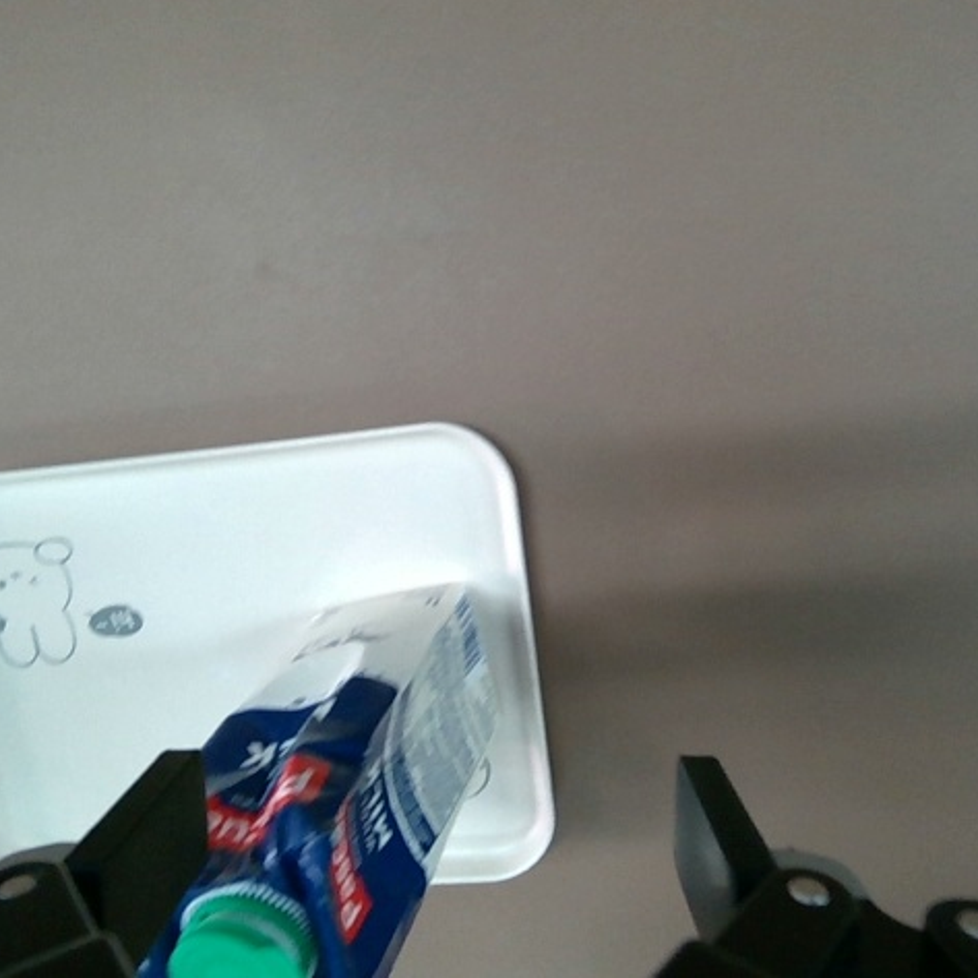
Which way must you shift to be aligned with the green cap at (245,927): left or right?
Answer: Left, as far as I can tell.
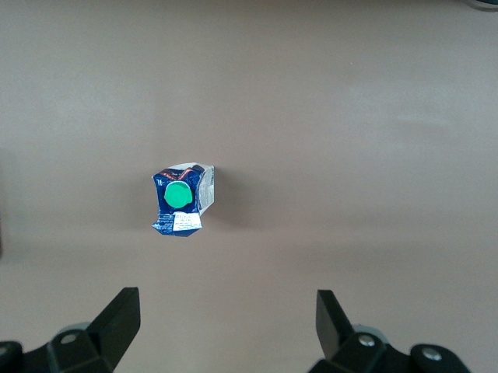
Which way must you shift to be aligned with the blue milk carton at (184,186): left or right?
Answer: Left, as far as I can tell.
